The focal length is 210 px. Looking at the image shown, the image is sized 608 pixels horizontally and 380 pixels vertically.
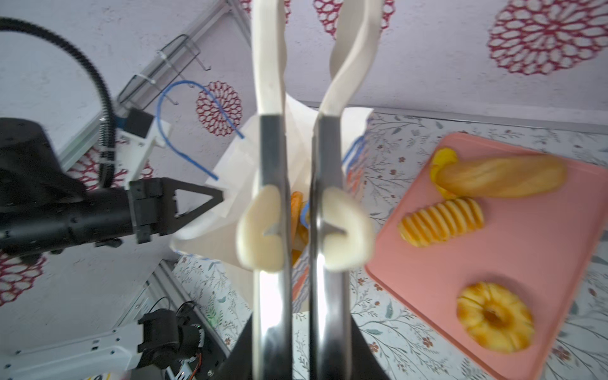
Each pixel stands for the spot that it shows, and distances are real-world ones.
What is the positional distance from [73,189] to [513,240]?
2.055 ft

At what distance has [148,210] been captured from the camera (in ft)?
0.776

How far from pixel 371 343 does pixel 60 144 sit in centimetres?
76.0

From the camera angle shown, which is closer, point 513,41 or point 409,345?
point 409,345

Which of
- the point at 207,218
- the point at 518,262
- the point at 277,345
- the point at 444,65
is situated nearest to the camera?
the point at 277,345

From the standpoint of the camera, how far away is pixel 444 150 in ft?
1.545

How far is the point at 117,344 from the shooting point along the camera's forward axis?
36.9 cm

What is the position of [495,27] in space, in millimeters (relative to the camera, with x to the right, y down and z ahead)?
(363, -278, 398)

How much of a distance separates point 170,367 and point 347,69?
2.331 ft

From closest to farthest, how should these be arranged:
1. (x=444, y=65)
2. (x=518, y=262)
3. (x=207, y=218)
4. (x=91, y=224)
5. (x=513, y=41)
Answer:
(x=91, y=224)
(x=207, y=218)
(x=518, y=262)
(x=513, y=41)
(x=444, y=65)

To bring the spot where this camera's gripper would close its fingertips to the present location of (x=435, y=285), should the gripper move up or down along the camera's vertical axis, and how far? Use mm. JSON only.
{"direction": "down", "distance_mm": 120}

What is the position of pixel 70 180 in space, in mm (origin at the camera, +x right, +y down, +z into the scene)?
(-238, -4, 217)

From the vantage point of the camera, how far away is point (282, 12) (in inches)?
2.47

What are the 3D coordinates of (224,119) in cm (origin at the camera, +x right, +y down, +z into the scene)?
(-27.8, -22.0, 76.0)

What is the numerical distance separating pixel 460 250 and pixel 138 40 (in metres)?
0.844

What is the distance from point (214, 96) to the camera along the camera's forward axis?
709 millimetres

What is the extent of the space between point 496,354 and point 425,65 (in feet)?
1.802

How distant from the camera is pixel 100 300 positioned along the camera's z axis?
0.616 m

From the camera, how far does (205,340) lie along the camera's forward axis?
19.97 inches

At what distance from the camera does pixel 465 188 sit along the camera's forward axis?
0.384 m

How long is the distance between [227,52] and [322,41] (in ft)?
1.046

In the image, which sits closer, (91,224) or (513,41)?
(91,224)

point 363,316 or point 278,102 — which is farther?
point 363,316

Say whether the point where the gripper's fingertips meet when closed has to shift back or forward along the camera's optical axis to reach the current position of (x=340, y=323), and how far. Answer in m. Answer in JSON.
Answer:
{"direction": "back", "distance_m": 0.042}

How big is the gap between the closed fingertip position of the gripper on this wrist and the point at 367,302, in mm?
381

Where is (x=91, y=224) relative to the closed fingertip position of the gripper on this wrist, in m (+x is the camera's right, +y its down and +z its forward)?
(-0.225, -0.011, 0.132)

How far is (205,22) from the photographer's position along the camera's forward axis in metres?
0.610
